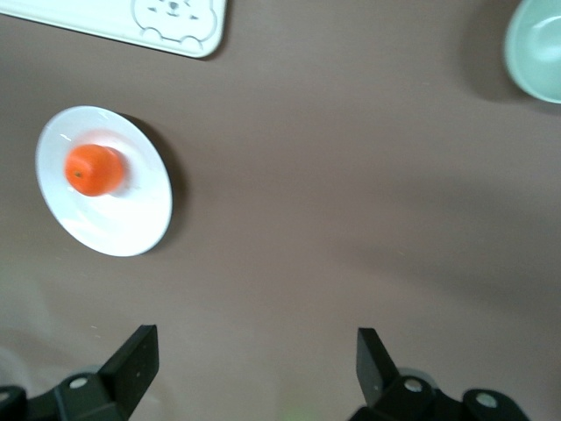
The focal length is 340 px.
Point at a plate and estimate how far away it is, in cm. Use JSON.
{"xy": [121, 223], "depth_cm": 54.1}
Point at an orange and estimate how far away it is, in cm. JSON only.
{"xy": [94, 170], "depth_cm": 46.2}
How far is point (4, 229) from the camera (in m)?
0.618
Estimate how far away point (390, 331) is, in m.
0.502
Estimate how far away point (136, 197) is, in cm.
52.2
